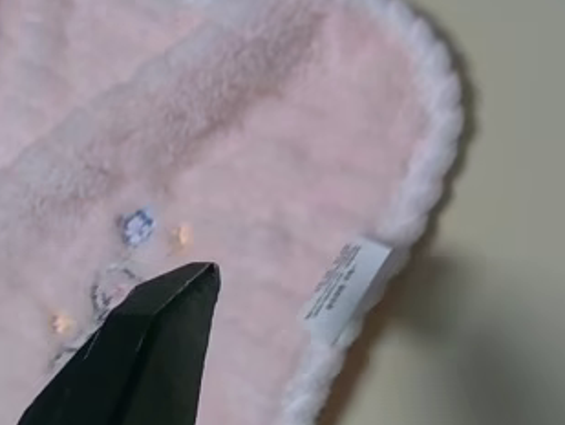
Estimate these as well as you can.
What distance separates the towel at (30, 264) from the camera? 23.6 centimetres
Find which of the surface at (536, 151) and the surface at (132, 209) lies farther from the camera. the surface at (132, 209)
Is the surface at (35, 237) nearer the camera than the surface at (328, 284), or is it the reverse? the surface at (328, 284)
